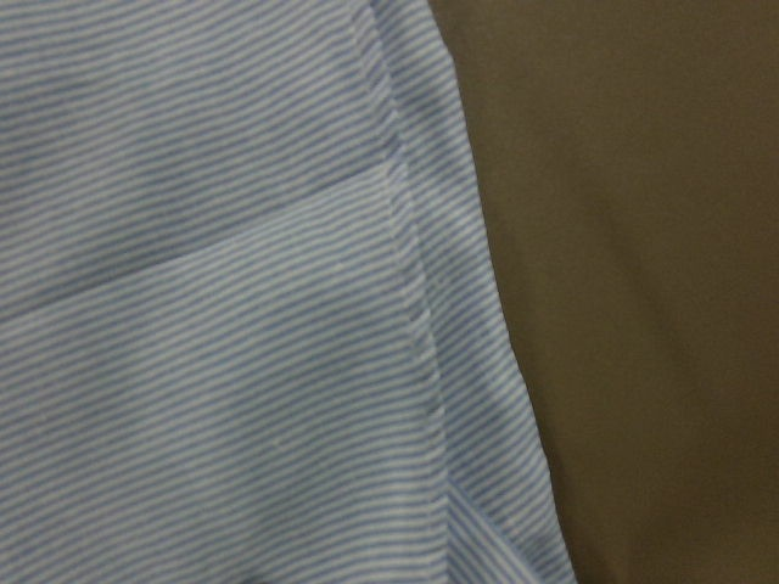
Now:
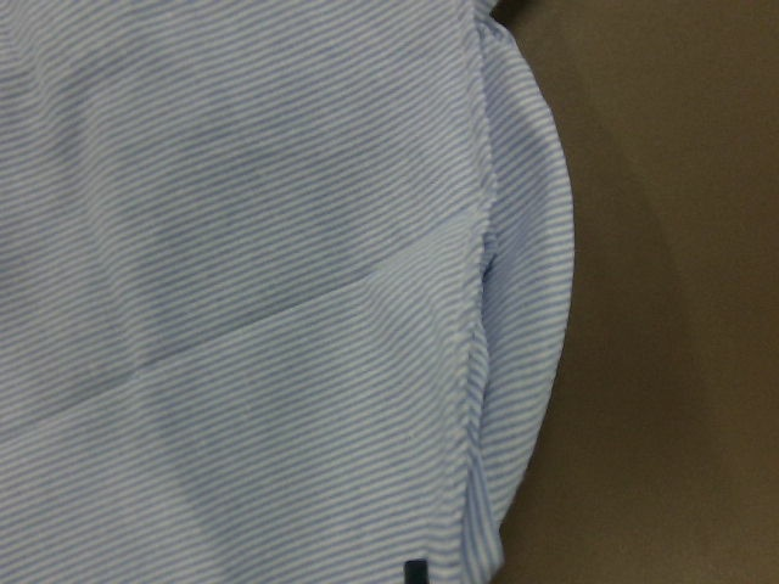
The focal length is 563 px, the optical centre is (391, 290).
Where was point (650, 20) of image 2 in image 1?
out of view
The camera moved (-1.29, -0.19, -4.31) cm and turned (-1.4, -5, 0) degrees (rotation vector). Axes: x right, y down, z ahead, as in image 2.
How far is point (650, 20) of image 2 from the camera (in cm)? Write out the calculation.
Same point in image 1: out of view, so can't triangulate
Estimated depth ≈ 18.0 cm
